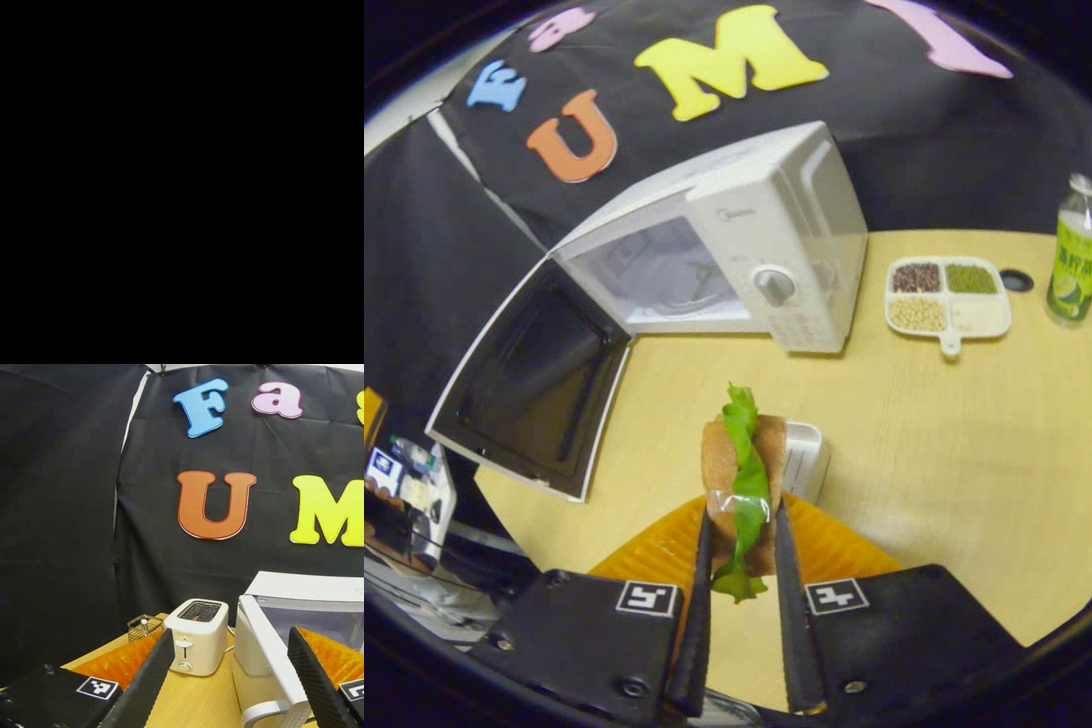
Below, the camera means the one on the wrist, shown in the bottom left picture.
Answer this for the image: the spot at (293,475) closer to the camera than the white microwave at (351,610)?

Nope

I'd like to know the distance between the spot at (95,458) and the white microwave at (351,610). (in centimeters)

98.7 cm

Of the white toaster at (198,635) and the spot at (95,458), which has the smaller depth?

The white toaster at (198,635)

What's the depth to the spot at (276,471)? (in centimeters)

76.5 cm

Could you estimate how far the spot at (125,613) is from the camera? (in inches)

39.9 in

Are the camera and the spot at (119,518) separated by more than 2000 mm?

Nope

